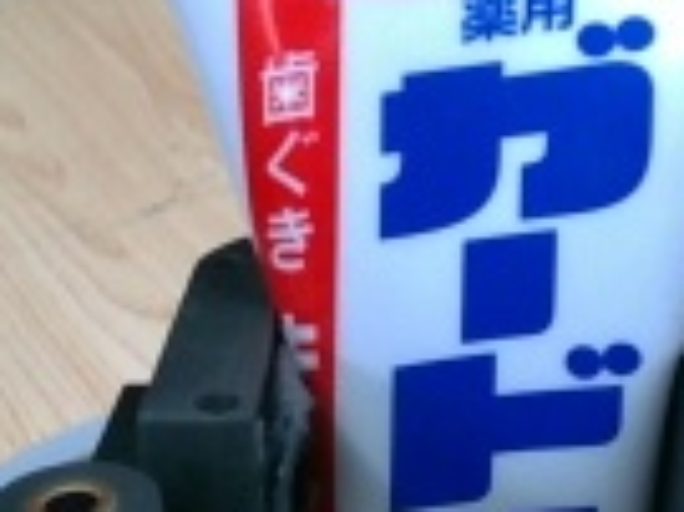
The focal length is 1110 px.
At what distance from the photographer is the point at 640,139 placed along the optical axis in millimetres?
74

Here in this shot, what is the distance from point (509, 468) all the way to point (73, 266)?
0.293 metres

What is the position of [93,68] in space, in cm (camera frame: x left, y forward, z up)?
(9.8, 43.9, 7.5)

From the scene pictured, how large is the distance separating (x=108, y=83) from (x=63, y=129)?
0.102ft

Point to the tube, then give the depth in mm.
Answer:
[519, 210], 76 mm

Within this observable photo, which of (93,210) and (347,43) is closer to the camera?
(347,43)

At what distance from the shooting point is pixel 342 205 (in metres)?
0.076

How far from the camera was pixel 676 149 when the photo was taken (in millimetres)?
74

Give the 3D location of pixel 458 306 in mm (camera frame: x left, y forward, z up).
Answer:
(-8, 78, -4)

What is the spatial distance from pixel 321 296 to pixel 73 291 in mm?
284

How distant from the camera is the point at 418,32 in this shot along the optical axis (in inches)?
2.78

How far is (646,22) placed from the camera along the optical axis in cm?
7.0

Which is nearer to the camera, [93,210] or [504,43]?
[504,43]

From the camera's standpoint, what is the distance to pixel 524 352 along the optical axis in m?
0.080

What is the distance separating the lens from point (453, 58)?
71mm

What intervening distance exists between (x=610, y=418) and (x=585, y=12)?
31 millimetres

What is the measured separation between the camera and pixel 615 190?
0.075m
